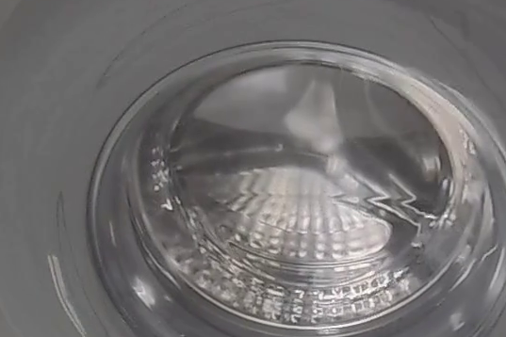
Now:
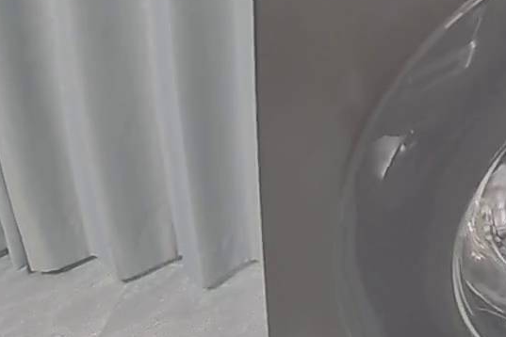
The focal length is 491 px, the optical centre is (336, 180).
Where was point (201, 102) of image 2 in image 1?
hidden
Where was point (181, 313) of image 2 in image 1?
hidden
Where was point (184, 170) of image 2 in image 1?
hidden
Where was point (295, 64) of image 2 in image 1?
out of view
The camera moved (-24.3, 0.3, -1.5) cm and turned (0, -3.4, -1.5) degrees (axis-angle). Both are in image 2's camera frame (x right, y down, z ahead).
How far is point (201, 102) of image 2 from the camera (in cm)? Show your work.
Match in image 1: hidden, so can't triangulate
Depth ≈ 85.9 cm
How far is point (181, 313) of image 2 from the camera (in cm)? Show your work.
Match in image 1: hidden, so can't triangulate
Depth ≈ 94.1 cm
